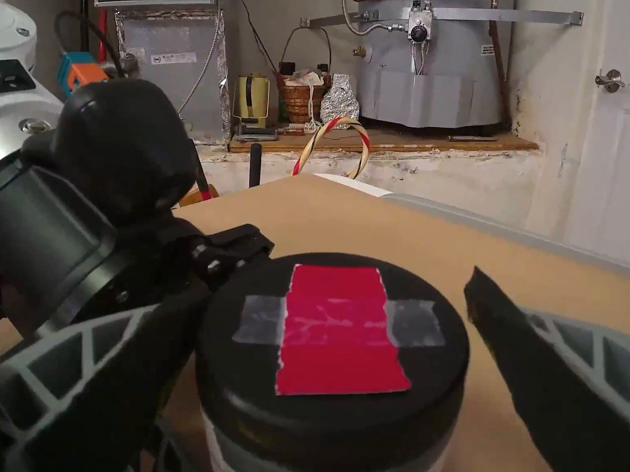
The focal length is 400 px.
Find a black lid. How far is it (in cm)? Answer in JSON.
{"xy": [325, 435], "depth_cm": 7.3}
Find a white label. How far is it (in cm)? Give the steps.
Pixel: (187, 55)
Opposite edges: (150, 59), (196, 57)
Size in the image = √((196 − 150)² + (59 − 57)²) = 46 px
Physical size ≈ 15.9 cm
Distance from the camera = focal length × physical size / size in the image = 400 × 15.9 / 46 = 138.3 cm
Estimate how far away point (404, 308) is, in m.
0.10
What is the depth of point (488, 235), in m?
0.33
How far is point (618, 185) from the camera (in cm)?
113.1
